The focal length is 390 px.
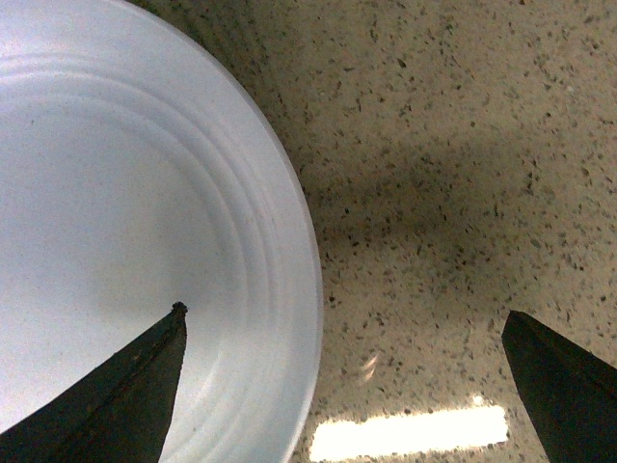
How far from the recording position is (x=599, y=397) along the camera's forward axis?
7.1 centimetres

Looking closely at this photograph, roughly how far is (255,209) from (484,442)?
117 mm

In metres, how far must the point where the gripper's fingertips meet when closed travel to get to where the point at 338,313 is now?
0.042

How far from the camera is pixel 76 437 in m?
0.060

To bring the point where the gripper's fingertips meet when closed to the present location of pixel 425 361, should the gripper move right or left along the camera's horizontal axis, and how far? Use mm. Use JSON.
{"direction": "right", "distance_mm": 35}

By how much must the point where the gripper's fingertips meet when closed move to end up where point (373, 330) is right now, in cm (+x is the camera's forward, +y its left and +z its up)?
(4.1, -1.6, -1.2)

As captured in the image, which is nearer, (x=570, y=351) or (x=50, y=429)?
(x=50, y=429)

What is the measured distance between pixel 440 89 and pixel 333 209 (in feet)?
0.193

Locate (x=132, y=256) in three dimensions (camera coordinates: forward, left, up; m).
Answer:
(0.136, 0.062, -0.007)

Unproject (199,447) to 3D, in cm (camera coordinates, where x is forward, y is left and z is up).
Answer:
(13.6, 3.9, -7.5)

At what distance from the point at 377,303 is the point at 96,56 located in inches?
5.06

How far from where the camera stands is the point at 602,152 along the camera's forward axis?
0.137 m

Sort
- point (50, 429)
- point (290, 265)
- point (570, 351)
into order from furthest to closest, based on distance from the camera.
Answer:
point (290, 265), point (570, 351), point (50, 429)

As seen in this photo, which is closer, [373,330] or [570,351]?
[570,351]

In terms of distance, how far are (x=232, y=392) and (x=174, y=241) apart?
5.6 centimetres

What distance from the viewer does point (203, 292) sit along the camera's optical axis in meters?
0.135

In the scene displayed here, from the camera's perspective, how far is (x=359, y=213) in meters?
0.141

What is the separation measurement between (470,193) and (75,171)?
14.1 centimetres

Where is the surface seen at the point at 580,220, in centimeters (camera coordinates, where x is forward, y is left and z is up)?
(13.8, -9.8, 0.6)

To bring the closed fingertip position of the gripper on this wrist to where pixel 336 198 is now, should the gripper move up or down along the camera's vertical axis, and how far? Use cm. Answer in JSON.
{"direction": "up", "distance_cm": 3.6}

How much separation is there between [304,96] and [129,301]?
9.7 centimetres

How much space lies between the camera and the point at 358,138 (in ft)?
0.463

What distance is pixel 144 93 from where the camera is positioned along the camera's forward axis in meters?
0.129

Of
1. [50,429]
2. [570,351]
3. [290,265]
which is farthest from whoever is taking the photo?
[290,265]

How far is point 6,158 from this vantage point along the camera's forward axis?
0.134 meters

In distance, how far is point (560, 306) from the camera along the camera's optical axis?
13.8 centimetres
